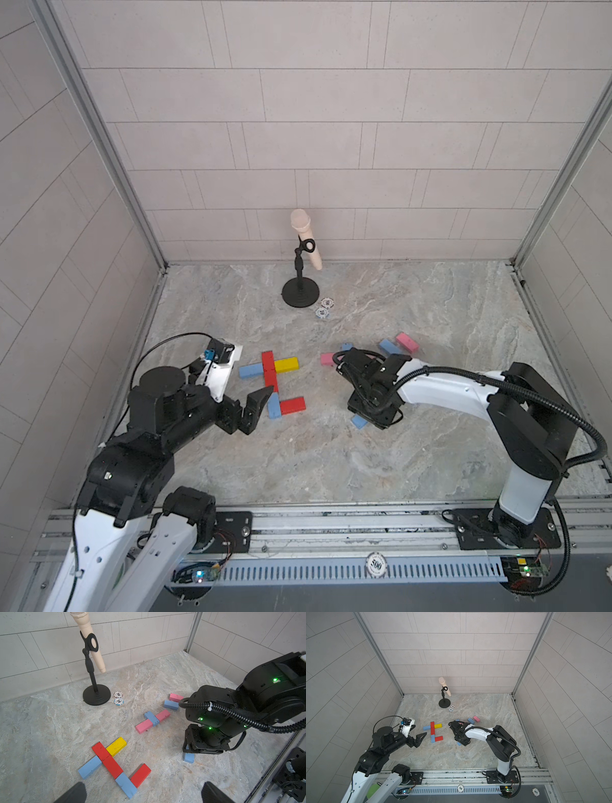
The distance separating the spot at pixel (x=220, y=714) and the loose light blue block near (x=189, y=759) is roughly 199 millimeters.
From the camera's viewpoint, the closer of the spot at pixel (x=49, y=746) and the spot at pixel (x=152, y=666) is the spot at pixel (x=49, y=746).
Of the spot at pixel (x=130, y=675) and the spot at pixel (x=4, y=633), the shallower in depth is the spot at pixel (x=4, y=633).
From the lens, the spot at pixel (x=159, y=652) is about 824 millimeters away.
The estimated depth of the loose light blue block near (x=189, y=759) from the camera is 387 millimeters.
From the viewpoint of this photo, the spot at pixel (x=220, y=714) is 248 millimeters away.
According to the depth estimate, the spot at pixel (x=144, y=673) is 673 millimeters from the camera.
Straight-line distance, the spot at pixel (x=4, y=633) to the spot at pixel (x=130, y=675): 450 millimeters.
